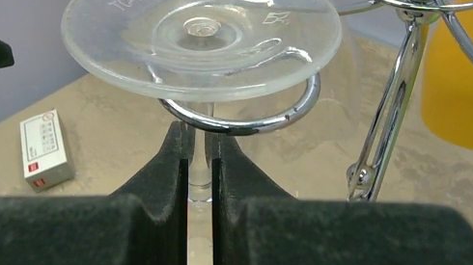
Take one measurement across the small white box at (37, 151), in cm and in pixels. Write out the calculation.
Actual size ~ 5.7 cm
Edges: (22, 156), (64, 145)
Size in pixels = sqrt((64 - 22)**2 + (156 - 145)**2) = 43 px
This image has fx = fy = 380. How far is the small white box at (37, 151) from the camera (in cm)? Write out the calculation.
Distance from the camera = focal length * actual size / size in pixels = 380 * 5.7 / 43 = 50.4 cm
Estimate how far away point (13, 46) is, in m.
0.615
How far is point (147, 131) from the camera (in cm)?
55.7
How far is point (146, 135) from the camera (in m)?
0.552
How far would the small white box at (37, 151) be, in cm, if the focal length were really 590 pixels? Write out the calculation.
Distance from the camera = focal length * actual size / size in pixels = 590 * 5.7 / 43 = 78.2 cm
